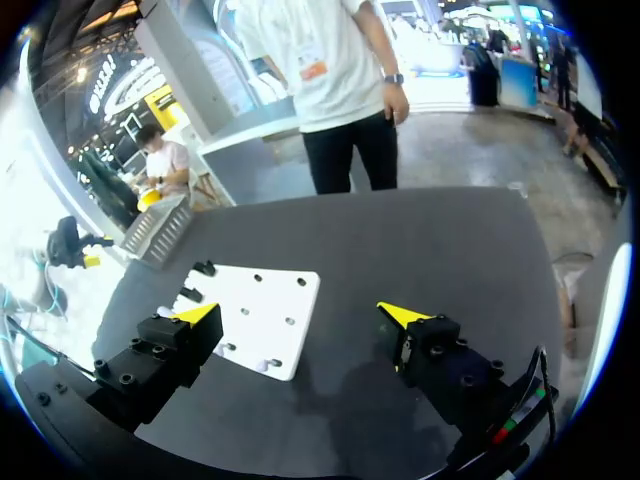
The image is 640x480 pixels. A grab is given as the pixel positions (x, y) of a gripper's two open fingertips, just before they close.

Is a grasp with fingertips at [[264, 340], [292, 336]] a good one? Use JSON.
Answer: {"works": false, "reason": "misses"}

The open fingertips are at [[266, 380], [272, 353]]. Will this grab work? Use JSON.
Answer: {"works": true}

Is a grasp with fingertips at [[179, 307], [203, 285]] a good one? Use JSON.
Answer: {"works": true}

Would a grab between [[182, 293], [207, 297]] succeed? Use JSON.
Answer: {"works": true}

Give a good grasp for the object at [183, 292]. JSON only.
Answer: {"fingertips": [[187, 309], [197, 283]]}

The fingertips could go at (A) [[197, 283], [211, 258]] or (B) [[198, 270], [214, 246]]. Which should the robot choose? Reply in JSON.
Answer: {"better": "A", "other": "finger_hits_object"}

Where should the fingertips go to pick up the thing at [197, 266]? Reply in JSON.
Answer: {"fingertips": [[200, 283], [213, 259]]}

